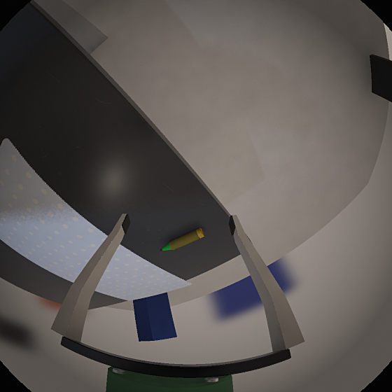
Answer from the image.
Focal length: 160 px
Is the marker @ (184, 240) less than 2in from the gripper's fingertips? no
